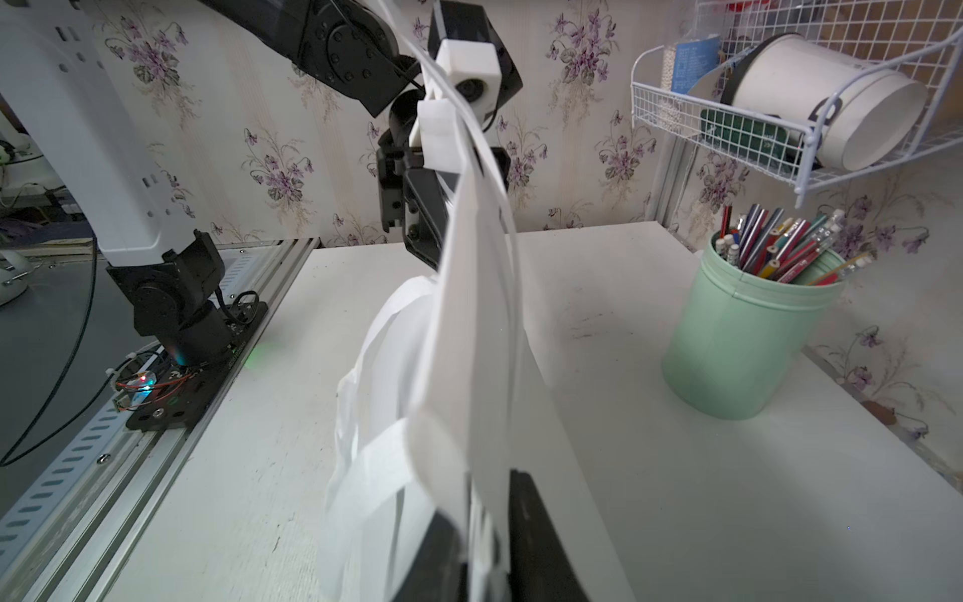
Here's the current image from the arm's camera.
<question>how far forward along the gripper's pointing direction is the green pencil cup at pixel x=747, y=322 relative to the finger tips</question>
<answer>Roughly 19.1 cm</answer>
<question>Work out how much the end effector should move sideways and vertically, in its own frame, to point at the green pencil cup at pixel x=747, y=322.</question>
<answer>Right: 22.5 cm, down: 5.9 cm</answer>
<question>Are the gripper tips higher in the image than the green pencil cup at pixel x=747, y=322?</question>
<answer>No</answer>
